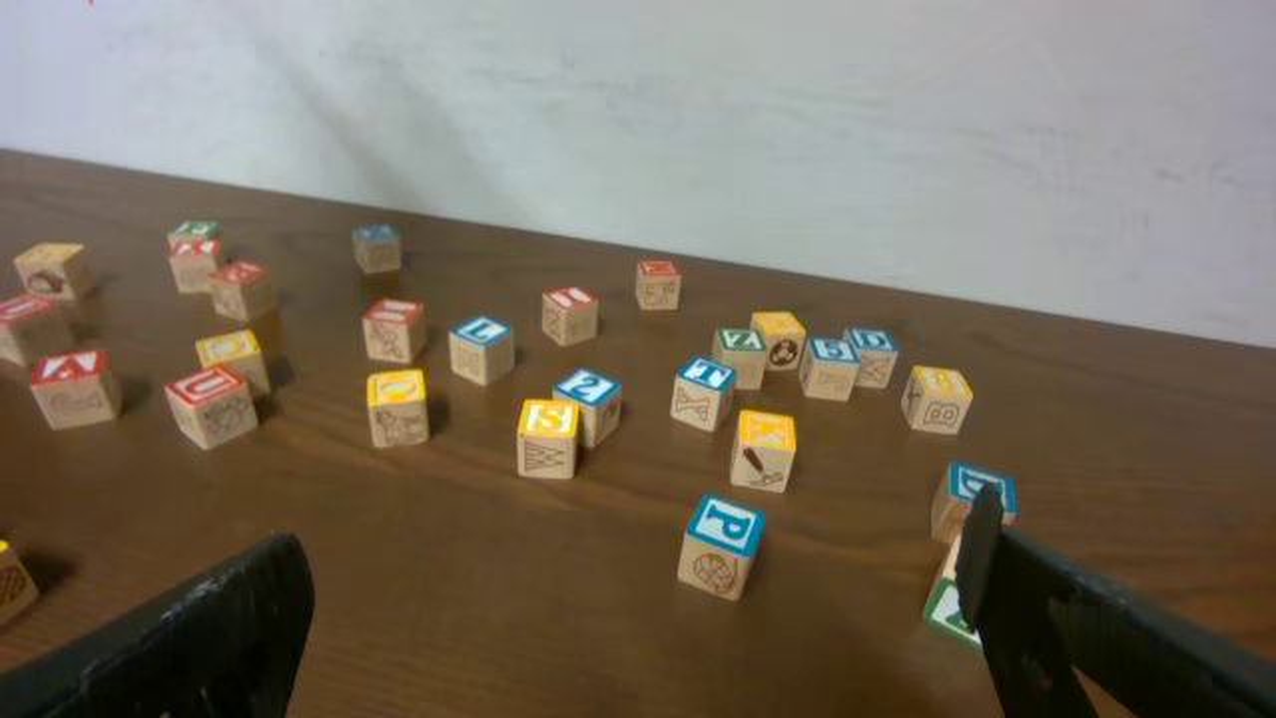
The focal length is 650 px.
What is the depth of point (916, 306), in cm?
56.9
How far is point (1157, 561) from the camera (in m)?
0.34
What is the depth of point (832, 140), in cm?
54.5
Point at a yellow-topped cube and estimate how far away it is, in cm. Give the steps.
Pixel: (764, 451)
Edges: (758, 487), (770, 414)
Apparent size = sqrt((770 - 758)**2 + (487 - 414)**2) = 74 px
Physical size ~ 4.0 cm
Depth = focal length * physical size / apparent size = 650 * 4.0 / 74 = 35.1 cm
